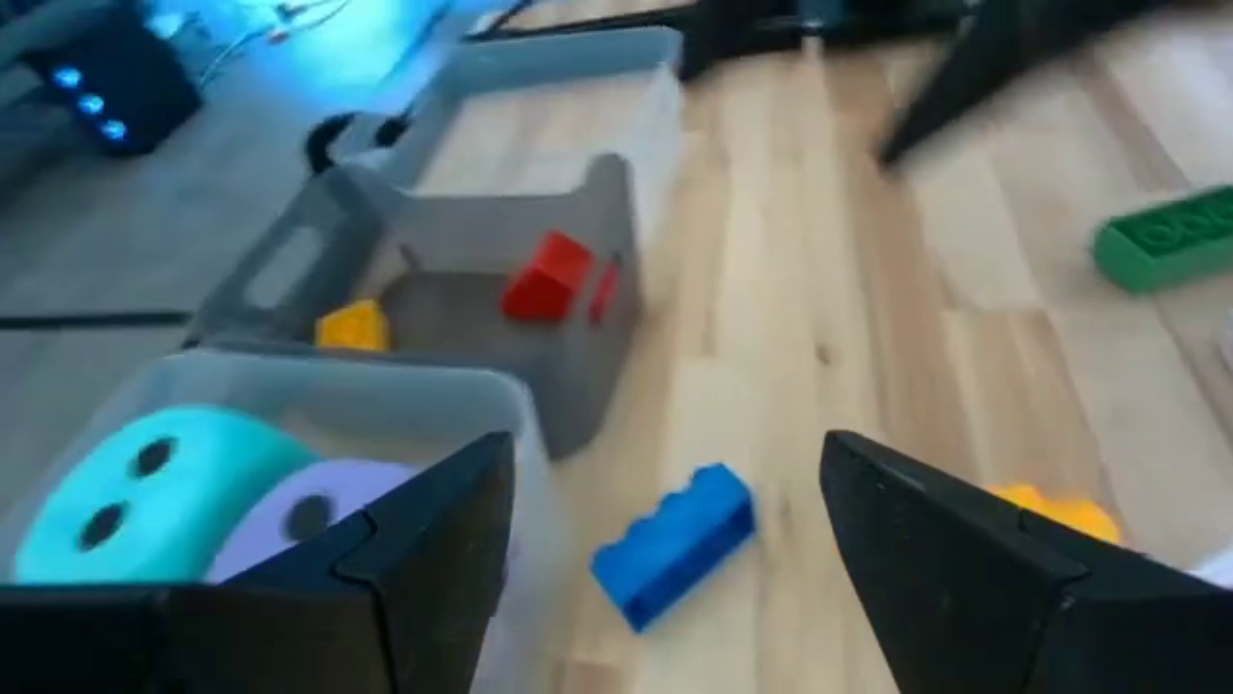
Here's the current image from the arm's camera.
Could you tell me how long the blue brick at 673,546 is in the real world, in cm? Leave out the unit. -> 6.4
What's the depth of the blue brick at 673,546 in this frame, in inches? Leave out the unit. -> 8.8
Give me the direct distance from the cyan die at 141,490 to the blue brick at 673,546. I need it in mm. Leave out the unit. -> 191
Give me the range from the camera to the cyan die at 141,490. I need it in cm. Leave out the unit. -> 22.0
